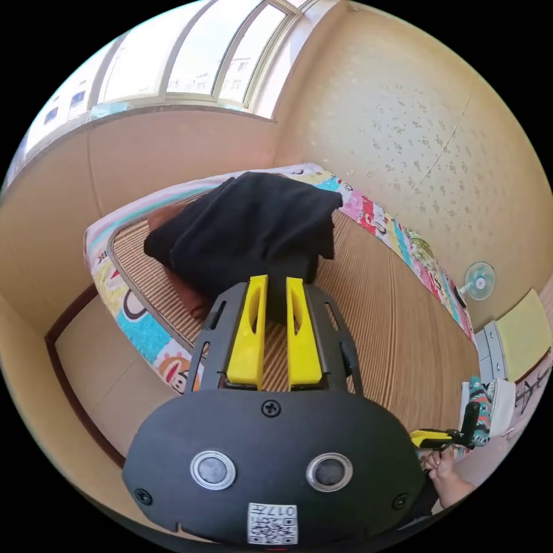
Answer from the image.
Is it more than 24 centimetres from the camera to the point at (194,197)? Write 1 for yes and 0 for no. 1
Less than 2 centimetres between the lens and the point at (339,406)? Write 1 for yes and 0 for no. 0
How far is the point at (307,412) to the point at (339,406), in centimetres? approx 1.2 centimetres
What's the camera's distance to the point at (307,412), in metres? That's 0.045 metres.
